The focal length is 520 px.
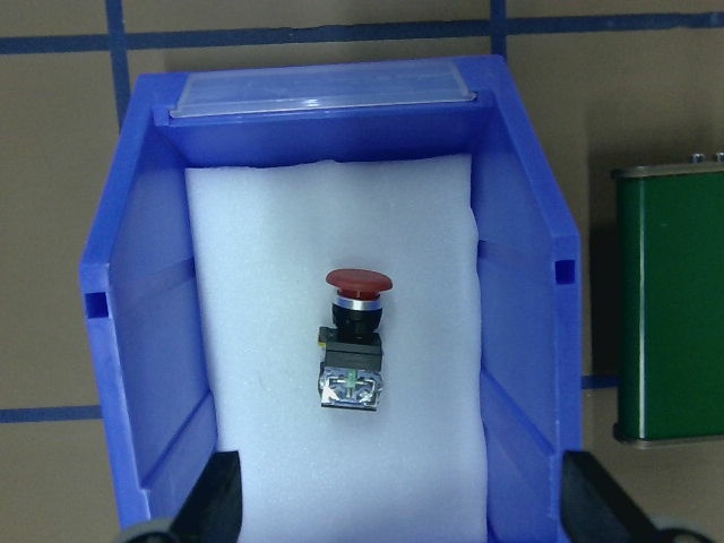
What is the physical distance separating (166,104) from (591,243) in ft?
0.907

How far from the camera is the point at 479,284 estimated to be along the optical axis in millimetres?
322

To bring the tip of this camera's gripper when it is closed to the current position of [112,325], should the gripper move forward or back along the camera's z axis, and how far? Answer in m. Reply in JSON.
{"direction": "forward", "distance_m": 0.053}

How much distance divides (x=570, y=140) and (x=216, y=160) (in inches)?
8.90

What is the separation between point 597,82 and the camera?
1.118 ft

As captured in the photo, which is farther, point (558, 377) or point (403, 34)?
point (403, 34)

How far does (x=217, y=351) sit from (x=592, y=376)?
254 millimetres

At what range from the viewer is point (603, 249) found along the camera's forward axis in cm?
35.4

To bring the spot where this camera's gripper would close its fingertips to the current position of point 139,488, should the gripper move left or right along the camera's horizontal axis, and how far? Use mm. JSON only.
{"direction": "left", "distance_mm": 109}

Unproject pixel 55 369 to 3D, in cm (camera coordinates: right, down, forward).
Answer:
(-20.6, 6.4, 35.0)

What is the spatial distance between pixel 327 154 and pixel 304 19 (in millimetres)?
92

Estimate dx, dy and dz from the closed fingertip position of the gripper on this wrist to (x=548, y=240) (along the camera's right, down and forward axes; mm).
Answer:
(63, -71, 56)

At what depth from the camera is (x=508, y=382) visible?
0.934 ft

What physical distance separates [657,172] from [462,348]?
14.7 cm

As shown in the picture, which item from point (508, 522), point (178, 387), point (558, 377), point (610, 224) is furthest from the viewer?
point (610, 224)

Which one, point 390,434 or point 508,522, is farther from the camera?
point 390,434

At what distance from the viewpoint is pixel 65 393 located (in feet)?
1.156

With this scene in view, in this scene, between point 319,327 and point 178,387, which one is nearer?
point 178,387

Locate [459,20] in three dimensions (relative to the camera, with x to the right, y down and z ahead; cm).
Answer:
(6.0, -16.0, 33.1)

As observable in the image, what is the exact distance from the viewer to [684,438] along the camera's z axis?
0.998 feet

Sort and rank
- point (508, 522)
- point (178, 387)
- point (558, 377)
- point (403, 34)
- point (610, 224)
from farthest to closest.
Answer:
point (610, 224) > point (403, 34) > point (508, 522) > point (178, 387) > point (558, 377)

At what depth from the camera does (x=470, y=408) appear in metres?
0.334

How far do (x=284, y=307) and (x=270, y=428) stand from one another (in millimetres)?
78

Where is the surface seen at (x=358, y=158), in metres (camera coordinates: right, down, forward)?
(-0.004, -0.069, 0.315)

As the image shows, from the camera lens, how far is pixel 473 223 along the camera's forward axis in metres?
0.317

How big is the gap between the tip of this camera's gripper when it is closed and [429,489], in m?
0.199

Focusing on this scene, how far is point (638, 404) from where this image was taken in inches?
11.90
